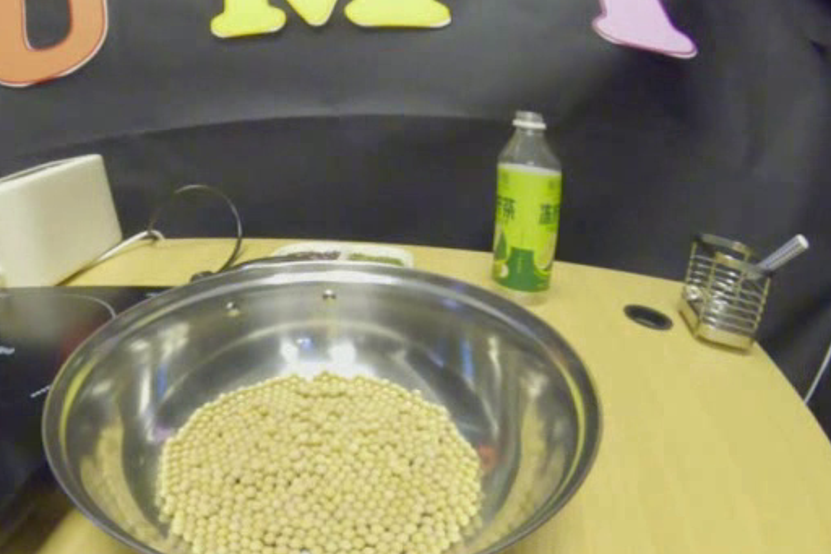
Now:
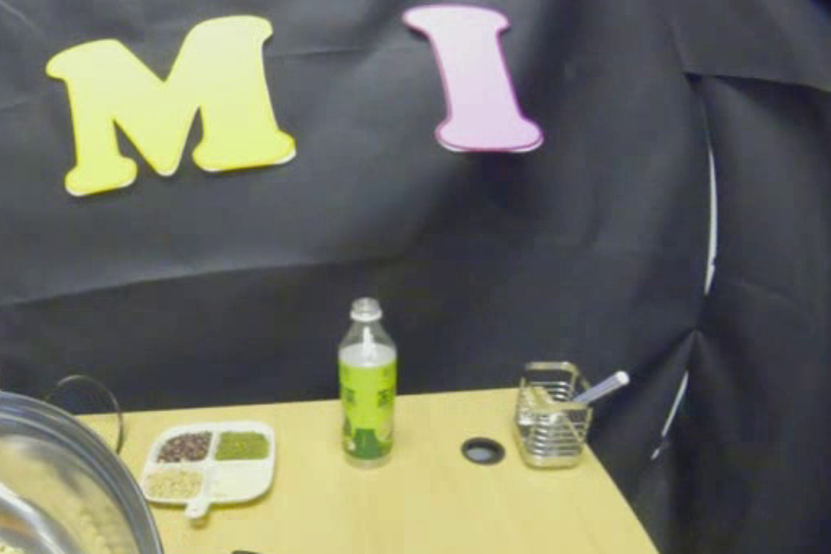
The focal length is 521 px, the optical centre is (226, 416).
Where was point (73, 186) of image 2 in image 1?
[219, 28]
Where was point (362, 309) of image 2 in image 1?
[526, 118]
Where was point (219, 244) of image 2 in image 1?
[370, 93]
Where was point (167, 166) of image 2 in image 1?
[318, 17]
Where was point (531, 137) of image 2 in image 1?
[686, 47]
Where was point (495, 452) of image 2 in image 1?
[662, 322]
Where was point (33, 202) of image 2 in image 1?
[175, 43]
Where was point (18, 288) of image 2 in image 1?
[150, 119]
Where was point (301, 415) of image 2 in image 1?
[442, 257]
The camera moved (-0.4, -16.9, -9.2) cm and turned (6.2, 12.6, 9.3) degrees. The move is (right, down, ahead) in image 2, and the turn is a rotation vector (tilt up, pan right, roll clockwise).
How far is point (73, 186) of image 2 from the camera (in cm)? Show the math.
Same point in image 1: (219, 28)
Lens distortion: too large to triangulate
Depth by eye ≈ 71.6 cm
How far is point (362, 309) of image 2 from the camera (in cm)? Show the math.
Same point in image 1: (526, 118)
Lens distortion: too large to triangulate
Depth by eye ≈ 51.1 cm
